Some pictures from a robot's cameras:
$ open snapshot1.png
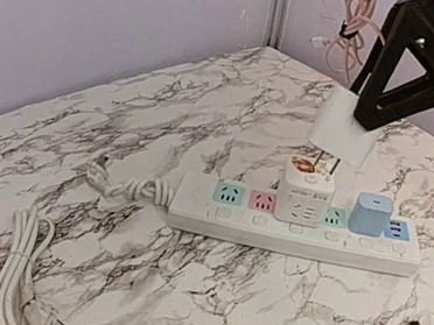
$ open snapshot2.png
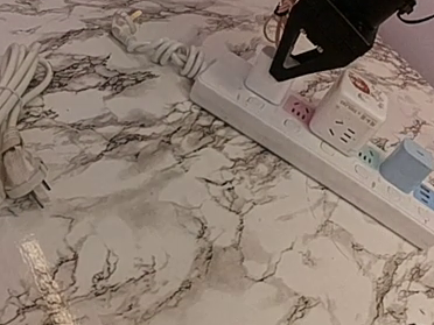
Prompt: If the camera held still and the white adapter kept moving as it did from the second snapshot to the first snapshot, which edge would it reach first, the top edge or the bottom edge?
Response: the bottom edge

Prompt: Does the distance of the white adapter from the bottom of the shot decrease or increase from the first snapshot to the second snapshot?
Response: increase

